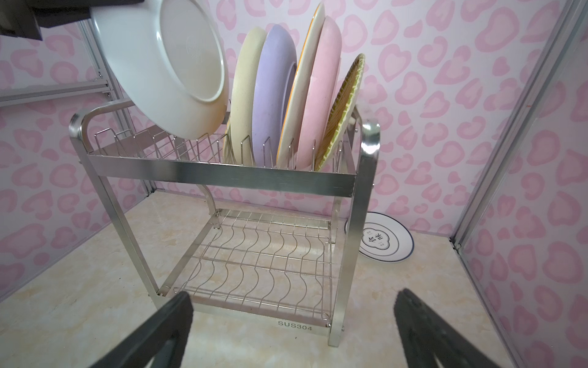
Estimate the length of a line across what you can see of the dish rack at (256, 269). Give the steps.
True span ≈ 39.8 cm
Edges: (87, 174), (362, 231)
Span in pixels = √((362 − 87)² + (231 − 174)²) = 281 px
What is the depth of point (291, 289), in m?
0.506
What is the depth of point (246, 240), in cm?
63.8
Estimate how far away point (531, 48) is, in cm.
43.4
